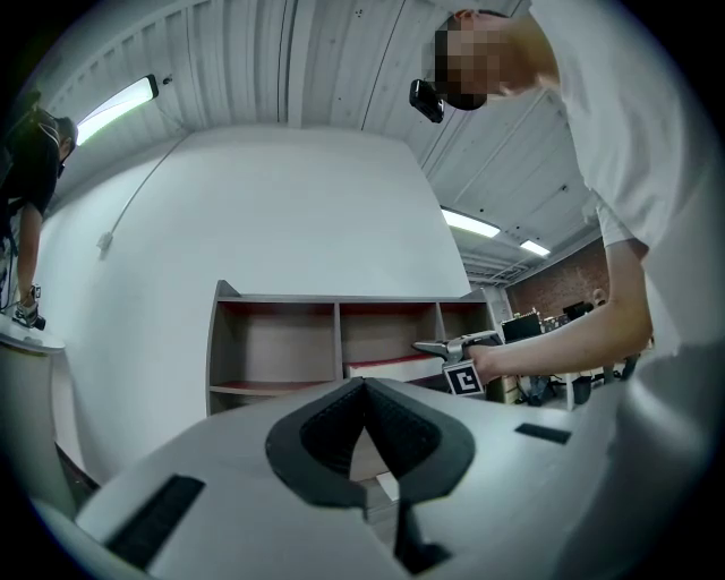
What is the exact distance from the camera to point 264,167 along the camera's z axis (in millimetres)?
744

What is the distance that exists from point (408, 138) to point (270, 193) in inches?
57.91

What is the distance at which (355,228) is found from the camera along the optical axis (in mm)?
704

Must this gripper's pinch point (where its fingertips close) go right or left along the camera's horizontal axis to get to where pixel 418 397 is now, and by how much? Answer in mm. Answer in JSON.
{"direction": "right", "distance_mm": 21}

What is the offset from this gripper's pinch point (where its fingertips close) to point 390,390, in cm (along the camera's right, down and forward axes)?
(0.8, 0.2, -2.3)

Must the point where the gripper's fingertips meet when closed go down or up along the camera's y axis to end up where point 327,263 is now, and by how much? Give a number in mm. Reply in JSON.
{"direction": "up", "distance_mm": 154}

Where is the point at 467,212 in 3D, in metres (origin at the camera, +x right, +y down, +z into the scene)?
(1.585, -1.180, 2.194)

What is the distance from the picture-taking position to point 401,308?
0.525 meters

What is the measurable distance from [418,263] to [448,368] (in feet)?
1.776

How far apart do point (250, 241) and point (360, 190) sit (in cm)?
58.9

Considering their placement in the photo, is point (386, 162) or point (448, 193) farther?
point (448, 193)

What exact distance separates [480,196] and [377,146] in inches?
67.43

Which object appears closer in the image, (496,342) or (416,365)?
(496,342)

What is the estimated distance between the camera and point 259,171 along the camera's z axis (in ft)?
2.376

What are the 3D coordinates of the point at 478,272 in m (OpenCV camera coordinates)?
(3.002, -0.475, 3.876)

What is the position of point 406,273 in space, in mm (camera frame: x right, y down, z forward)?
(181, -70, 678)

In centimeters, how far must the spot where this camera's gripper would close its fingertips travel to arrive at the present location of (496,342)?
30.8

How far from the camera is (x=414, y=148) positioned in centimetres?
138.8

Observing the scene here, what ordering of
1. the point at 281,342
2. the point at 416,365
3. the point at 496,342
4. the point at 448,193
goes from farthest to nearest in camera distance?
the point at 448,193
the point at 281,342
the point at 416,365
the point at 496,342

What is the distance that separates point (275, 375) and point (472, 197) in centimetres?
278.5

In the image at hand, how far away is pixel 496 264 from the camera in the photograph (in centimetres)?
345.8

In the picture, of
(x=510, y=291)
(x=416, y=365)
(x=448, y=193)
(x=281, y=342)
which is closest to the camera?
(x=416, y=365)

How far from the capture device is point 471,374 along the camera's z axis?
8.54 inches

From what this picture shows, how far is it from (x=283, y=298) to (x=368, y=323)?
0.280m

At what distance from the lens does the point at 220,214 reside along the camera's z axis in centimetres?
57.6

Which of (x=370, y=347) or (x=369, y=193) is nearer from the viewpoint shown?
(x=370, y=347)

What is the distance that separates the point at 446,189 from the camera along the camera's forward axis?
1.846 m
